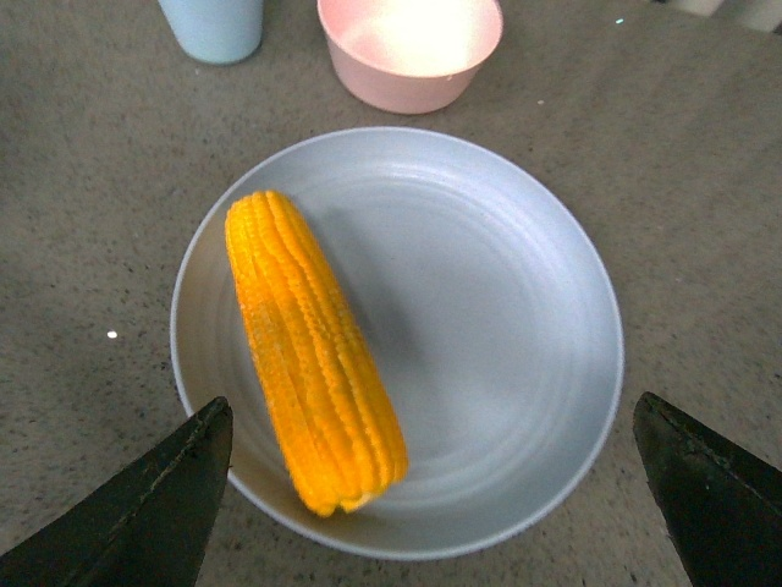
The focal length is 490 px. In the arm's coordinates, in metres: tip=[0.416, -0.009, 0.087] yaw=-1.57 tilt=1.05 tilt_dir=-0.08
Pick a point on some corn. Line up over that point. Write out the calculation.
Corn: pixel (337, 433)
Where the gripper would land: (368, 486)
Error right in the image ≈ -0.014 m
Error up in the image ≈ 0.019 m
Image right, in the arm's axes = (cos(yaw), sin(yaw)) = (cos(-1.57), sin(-1.57)) = (0.001, -1.000)
Image up, in the arm's axes = (-sin(yaw), cos(yaw)) = (1.000, 0.001)
Move = error right * image right + error up * image up = -0.014 * (0.001, -1.000) + 0.019 * (1.000, 0.001) = (0.019, 0.014) m
Target = tip + move = (0.416, -0.009) + (0.019, 0.014) = (0.435, 0.005) m
Distance to move = sqrt(0.019^2 + 0.014^2) = 0.024 m
Lined up before the move (within 0.02 m)? 0.024 >= 0.02, so no
